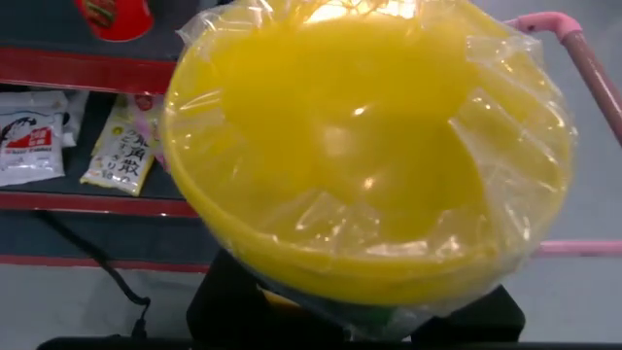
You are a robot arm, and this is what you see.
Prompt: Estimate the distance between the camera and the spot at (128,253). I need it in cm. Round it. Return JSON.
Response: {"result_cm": 104}

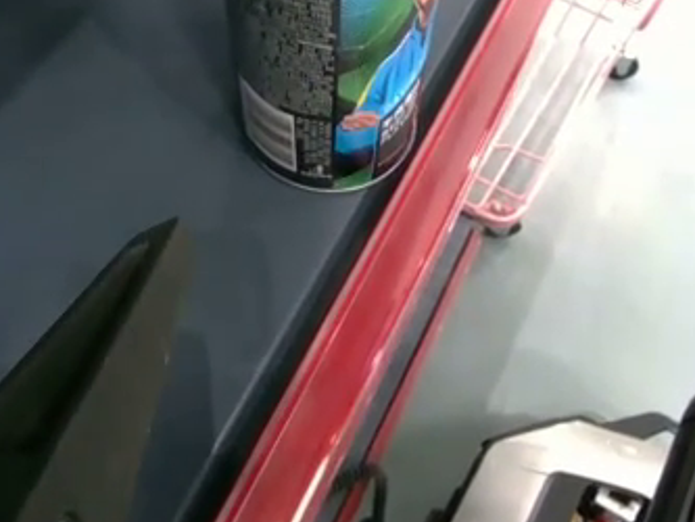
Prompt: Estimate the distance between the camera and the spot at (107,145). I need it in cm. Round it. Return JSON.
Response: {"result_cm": 27}

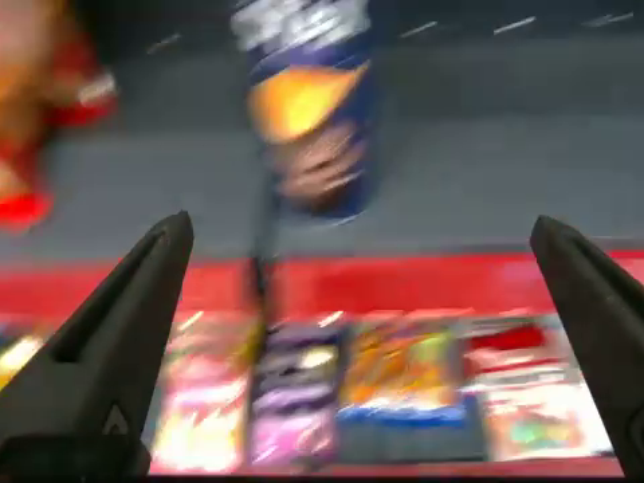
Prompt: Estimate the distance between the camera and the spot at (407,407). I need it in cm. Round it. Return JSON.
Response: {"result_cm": 57}

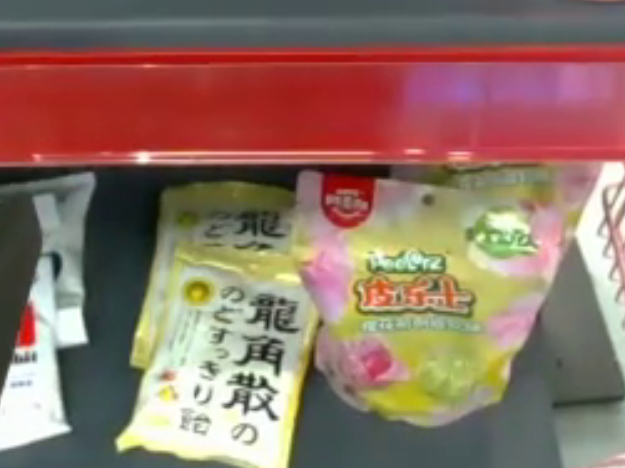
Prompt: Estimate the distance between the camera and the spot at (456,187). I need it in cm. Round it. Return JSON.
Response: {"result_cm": 52}

